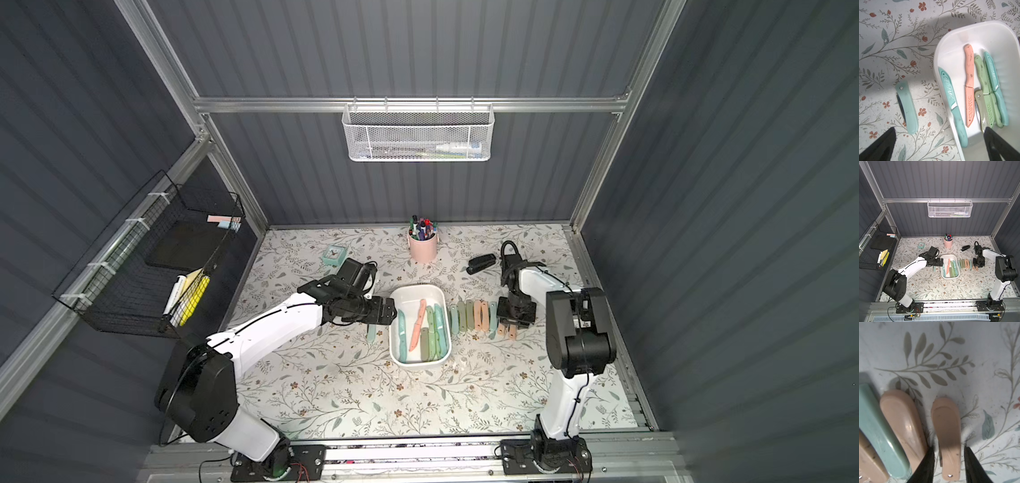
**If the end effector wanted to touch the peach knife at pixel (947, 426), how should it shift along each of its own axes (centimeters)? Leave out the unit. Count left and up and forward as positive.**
0.3, 3.9, -0.7

